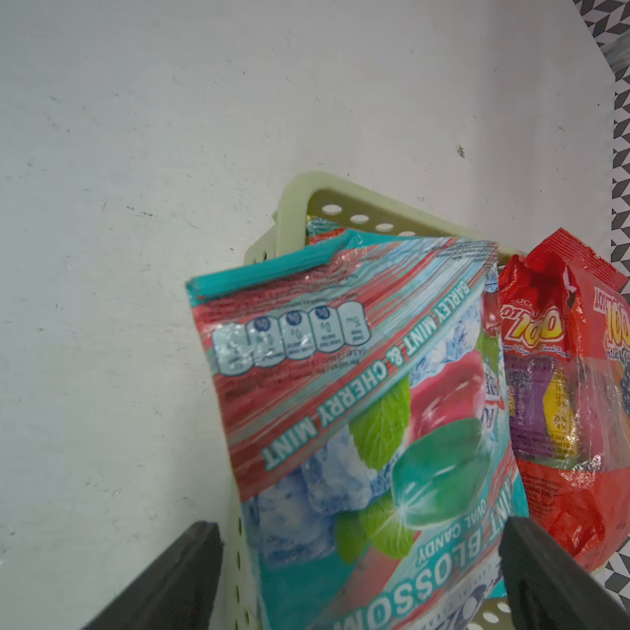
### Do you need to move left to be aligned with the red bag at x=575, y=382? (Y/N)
N.

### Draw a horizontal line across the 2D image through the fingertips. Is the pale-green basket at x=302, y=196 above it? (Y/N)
Y.

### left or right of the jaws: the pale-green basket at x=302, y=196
Left.

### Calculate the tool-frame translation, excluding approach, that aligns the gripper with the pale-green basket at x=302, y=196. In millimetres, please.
14 mm to the left, 71 mm up.

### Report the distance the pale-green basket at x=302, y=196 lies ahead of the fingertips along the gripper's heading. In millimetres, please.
~73 mm.

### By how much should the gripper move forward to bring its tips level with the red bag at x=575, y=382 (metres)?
~0.082 m.

